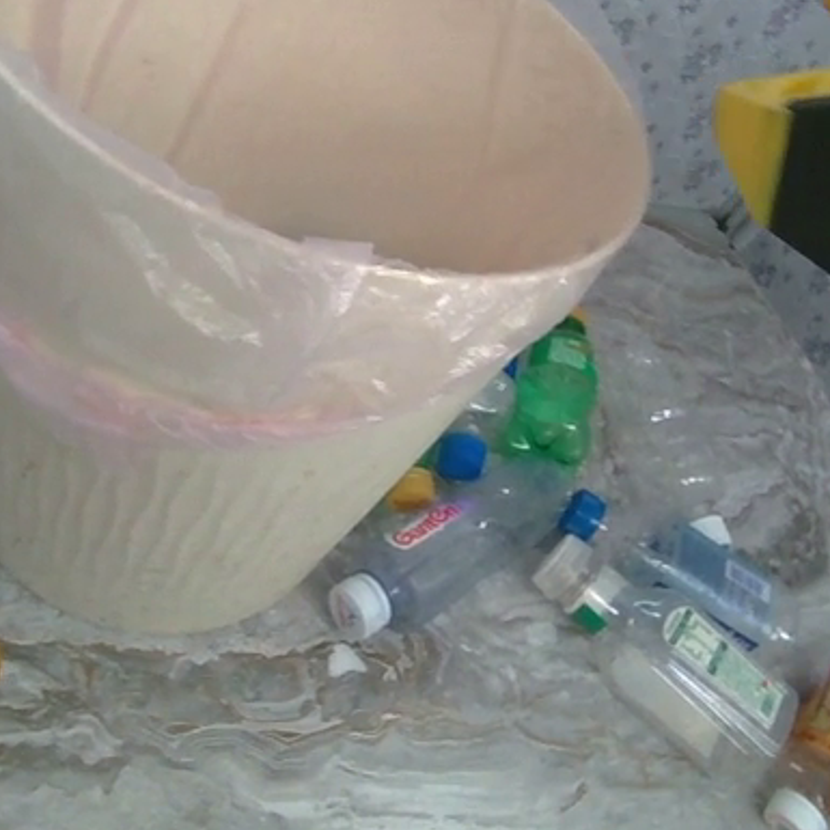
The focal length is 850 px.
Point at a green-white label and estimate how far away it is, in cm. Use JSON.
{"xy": [697, 641], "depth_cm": 49.4}
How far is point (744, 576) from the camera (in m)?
0.544
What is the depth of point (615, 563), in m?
0.584
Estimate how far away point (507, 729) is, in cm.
47.4
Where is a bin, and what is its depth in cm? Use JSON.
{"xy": [274, 162], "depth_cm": 48.8}
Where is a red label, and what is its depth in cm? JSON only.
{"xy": [427, 522], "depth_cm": 48.2}
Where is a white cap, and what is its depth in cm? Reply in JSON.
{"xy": [361, 609], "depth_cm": 44.3}
